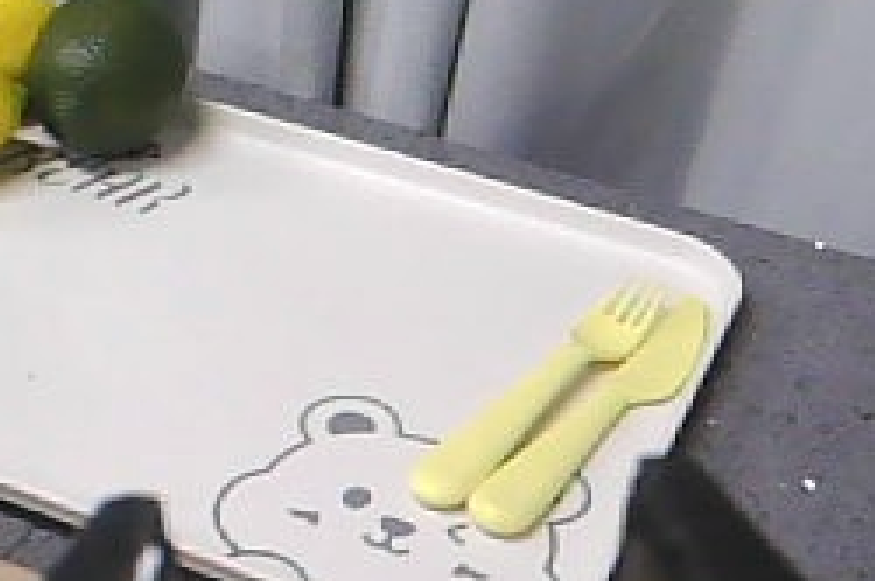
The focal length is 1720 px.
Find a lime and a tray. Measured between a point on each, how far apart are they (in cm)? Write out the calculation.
Lime: at (106, 71), depth ≈ 70.7 cm
Tray: at (232, 323), depth ≈ 64.2 cm
Offset across the image ≈ 11.2 cm
Depth offset = 70.7 - 64.2 = 6.5 cm
Distance = √(offset across the image² + depth offset²) = √(11.2² + 6.5²) = 12.9 cm
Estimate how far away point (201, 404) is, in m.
0.597
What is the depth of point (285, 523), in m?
0.546
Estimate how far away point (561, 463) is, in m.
0.577
